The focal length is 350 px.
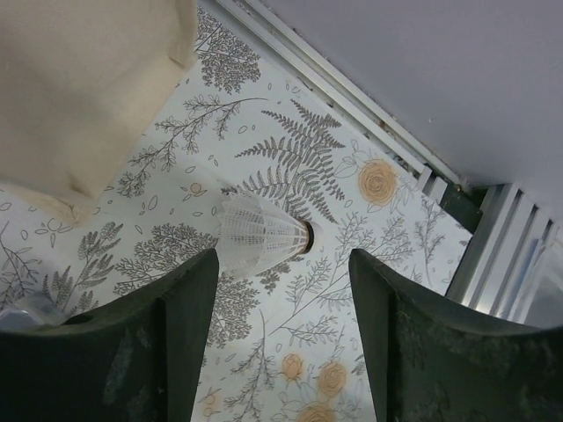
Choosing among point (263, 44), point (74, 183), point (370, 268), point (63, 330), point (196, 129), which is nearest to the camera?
point (63, 330)

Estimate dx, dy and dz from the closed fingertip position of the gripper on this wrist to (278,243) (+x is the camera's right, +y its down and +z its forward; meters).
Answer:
(-0.002, -0.001, 0.073)

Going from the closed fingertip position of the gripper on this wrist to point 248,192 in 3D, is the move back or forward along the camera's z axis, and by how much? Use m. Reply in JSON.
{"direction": "forward", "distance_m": 0.120}

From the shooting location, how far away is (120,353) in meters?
0.064

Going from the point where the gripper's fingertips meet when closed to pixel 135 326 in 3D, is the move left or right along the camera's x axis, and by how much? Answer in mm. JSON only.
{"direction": "left", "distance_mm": 29}

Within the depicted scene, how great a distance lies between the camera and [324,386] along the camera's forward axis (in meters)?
0.287

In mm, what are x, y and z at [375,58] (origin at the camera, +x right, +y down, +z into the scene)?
(80, -138, 302)

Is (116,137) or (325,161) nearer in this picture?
(116,137)

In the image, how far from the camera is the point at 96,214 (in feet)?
0.762

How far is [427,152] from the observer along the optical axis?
0.356 meters

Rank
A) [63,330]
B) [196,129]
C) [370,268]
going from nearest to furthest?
1. [63,330]
2. [370,268]
3. [196,129]

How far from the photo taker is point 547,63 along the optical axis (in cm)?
23.3

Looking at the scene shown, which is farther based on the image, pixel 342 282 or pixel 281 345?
pixel 342 282

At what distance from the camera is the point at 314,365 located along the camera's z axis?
284 millimetres

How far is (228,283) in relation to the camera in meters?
0.262

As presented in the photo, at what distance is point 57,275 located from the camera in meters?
0.223

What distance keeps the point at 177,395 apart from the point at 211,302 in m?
0.045

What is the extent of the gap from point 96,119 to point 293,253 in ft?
0.507

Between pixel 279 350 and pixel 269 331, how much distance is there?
0.059 feet

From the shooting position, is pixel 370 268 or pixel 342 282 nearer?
pixel 370 268

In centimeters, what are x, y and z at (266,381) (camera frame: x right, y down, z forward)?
(-1.4, 13.1, 27.0)

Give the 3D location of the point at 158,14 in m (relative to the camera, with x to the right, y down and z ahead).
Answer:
(-0.065, -0.103, 0.176)

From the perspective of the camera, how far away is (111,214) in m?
0.236

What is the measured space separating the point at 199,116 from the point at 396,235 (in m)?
0.200

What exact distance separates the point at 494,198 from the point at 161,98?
0.353 metres

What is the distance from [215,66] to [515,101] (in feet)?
0.785

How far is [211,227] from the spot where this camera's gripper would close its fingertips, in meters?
0.123
